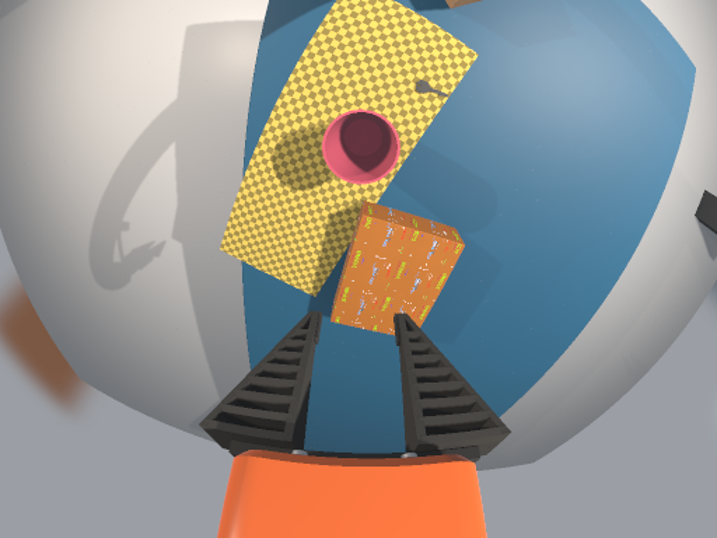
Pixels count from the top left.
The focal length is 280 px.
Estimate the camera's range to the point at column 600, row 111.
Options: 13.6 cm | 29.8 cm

29.8 cm

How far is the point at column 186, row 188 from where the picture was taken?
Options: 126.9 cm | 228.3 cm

126.9 cm

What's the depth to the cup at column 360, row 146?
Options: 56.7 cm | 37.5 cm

37.5 cm

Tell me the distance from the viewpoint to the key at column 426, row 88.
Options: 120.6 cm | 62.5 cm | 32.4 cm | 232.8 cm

32.4 cm

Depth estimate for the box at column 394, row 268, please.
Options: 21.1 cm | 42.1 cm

42.1 cm

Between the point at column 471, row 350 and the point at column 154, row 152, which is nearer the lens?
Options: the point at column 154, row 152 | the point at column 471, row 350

the point at column 471, row 350

